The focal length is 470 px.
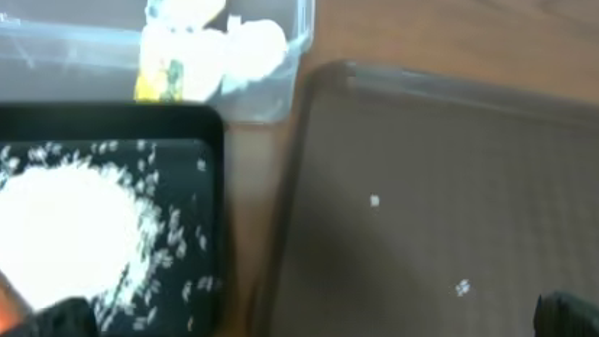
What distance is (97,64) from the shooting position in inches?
13.88

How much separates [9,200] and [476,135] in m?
0.387

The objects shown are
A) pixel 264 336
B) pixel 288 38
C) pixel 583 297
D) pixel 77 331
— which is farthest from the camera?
pixel 288 38

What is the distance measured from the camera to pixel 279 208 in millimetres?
366

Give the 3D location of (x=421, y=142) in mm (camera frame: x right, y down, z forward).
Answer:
(109, -23, 415)

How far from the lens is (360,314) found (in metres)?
0.326

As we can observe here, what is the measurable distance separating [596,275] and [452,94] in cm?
19.7

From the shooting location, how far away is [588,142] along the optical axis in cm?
43.3

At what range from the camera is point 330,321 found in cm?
32.2

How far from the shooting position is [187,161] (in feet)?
1.251

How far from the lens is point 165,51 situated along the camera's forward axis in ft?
1.099

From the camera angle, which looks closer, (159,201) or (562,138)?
(159,201)

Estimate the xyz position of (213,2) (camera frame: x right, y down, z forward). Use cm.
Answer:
(-7.3, -14.2, 39.7)

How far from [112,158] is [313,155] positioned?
162 mm

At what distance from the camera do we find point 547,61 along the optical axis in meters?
0.490

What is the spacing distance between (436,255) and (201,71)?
0.225 metres

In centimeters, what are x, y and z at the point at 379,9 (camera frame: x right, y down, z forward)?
(8.9, -17.7, 51.4)

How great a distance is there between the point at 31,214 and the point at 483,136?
0.377 meters

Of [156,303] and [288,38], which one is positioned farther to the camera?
[288,38]

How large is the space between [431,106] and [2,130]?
0.365 meters

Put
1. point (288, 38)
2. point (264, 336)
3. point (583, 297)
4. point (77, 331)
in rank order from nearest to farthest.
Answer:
point (77, 331)
point (264, 336)
point (583, 297)
point (288, 38)

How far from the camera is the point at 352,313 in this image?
0.327 meters

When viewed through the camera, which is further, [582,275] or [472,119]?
[472,119]
